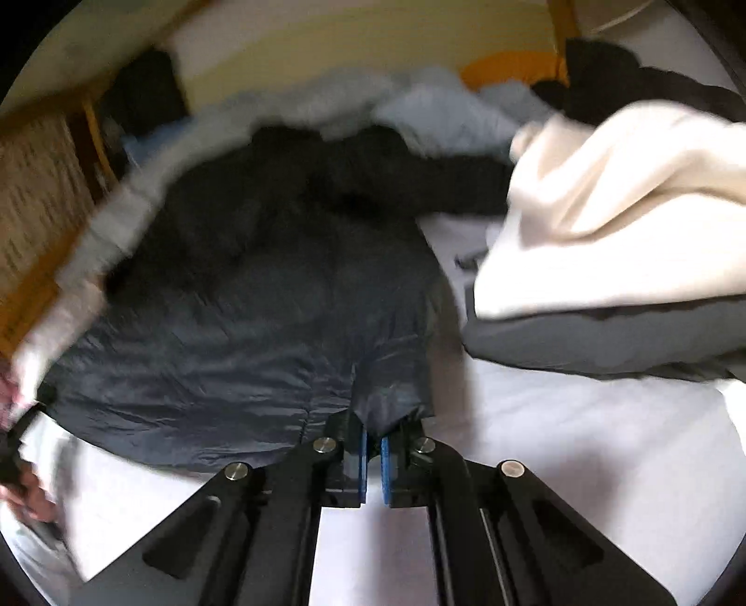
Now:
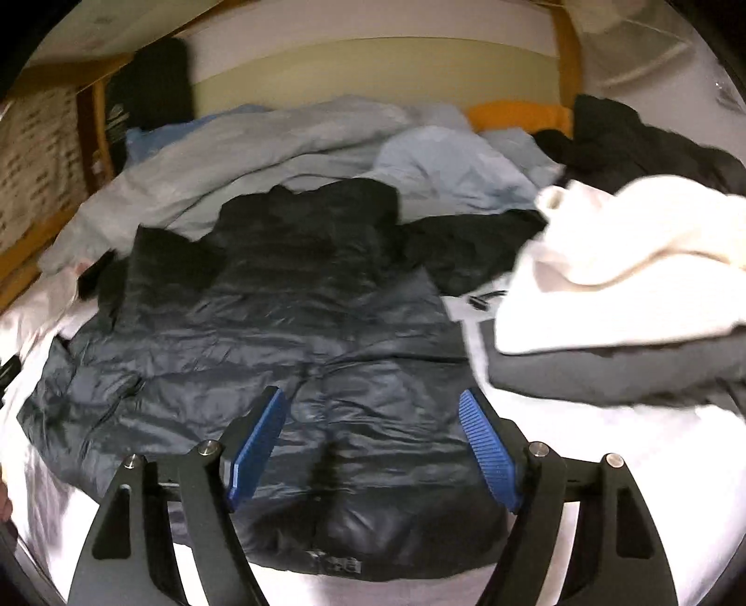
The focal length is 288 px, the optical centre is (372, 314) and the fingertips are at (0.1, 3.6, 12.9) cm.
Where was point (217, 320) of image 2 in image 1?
[205, 308]
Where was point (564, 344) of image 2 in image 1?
[547, 305]
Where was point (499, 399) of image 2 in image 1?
[476, 370]
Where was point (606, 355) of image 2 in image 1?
[600, 318]
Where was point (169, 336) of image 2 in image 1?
[163, 333]
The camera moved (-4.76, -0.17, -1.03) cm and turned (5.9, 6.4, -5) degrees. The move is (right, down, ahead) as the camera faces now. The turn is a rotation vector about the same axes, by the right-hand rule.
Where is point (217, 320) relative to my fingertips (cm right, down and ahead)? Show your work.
In image 1: (205, 308)
Lens distortion: too large to triangulate
Depth by eye ~ 27.0 cm
Right of the camera ~ -16.1 cm
Down from the camera ~ 0.6 cm
From the fingertips = (right, down, depth) - fingertips = (-16.1, 0.6, 27.0) - (0.1, 3.6, 12.9) = (-16.2, -3.0, 14.1) cm
Would the fingertips close on that exact spot? no
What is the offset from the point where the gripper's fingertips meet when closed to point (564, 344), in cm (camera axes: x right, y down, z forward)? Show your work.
In image 1: (547, 305)
Lens distortion: too large to triangulate
Depth by eye ~ 16.8 cm
Right of the camera ~ 13.5 cm
Down from the camera ~ 2.1 cm
From the fingertips = (right, down, depth) - fingertips = (13.5, 2.1, 16.8) - (0.1, 3.6, 12.9) = (13.4, -1.5, 3.9) cm
Would the fingertips close on that exact spot? no
